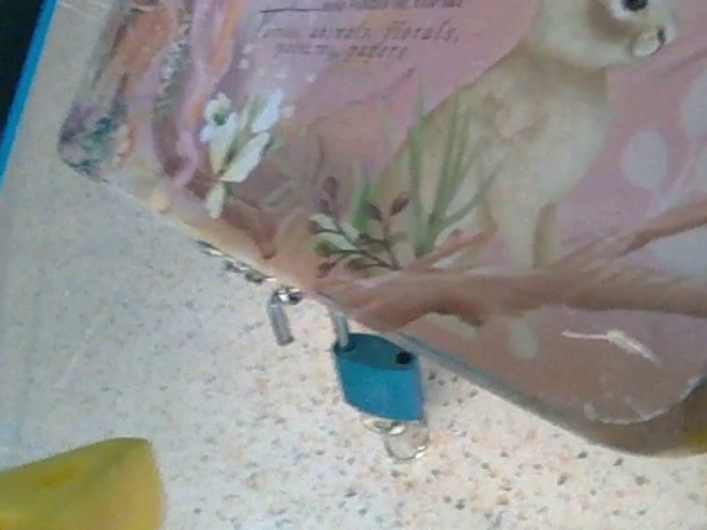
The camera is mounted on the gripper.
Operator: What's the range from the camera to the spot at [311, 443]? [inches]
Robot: 9.9 inches
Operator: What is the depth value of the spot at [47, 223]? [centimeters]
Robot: 52.4 centimeters
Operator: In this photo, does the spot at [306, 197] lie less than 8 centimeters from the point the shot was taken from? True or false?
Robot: false
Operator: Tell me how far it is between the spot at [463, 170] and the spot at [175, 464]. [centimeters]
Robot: 24.6 centimeters
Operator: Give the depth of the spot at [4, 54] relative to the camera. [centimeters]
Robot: 72.6 centimeters
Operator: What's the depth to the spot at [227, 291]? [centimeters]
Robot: 31.6 centimeters
